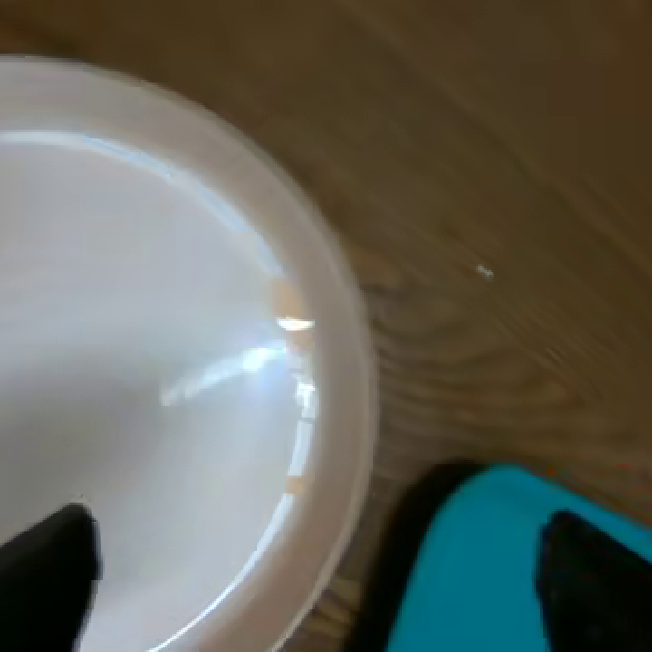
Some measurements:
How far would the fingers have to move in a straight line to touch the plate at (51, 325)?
0.115 m.
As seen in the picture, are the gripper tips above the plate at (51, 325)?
No.
